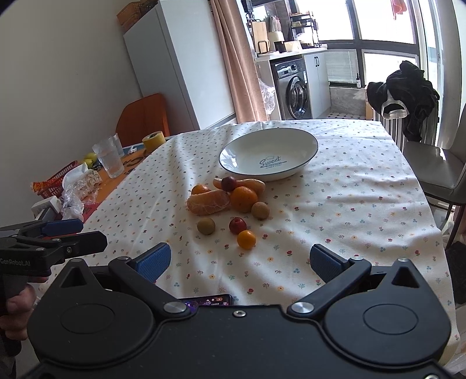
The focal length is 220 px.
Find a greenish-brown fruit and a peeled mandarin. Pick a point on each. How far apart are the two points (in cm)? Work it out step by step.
Greenish-brown fruit: at (206, 226), depth ≈ 32.6 cm
Peeled mandarin: at (208, 202), depth ≈ 35.5 cm
Offset in the image plane ≈ 3.5 cm
Depth offset = 35.5 − 32.6 = 2.9 cm
Straight-line distance = √(offset in the image plane² + depth offset²) = √(3.5² + 2.9²) = 4.5 cm
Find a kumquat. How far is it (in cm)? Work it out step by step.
Position in the image: (246, 239)
Opposite edges: (239, 233), (253, 246)
Apparent size = √((253 − 239)² + (246 − 233)²) = 19 px
Real size ≈ 2.6 cm
Depth = focal length × real size ÷ apparent size = 220 × 2.6 ÷ 19 = 30.1 cm
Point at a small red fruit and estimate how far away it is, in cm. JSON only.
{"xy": [237, 225], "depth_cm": 31.2}
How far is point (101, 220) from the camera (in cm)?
44.1
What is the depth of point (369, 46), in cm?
182.6
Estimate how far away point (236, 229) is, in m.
0.313
